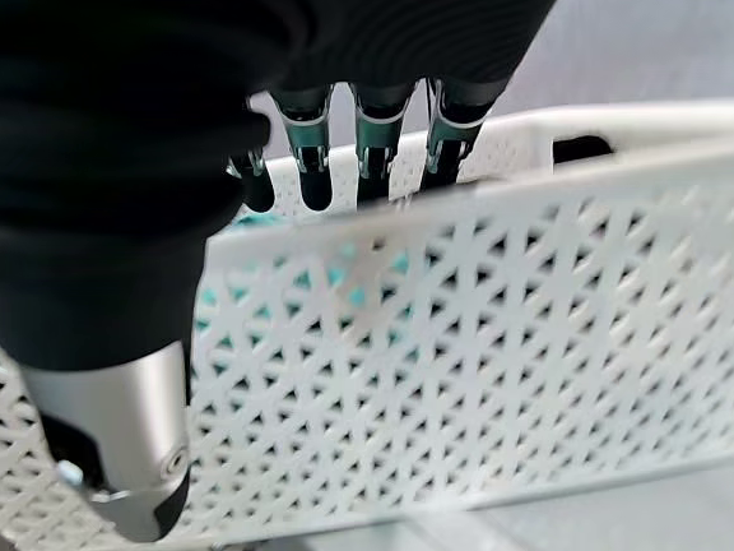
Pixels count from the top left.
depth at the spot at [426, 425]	7 inches
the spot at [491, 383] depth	7 inches
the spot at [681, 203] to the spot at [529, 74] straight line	21 inches
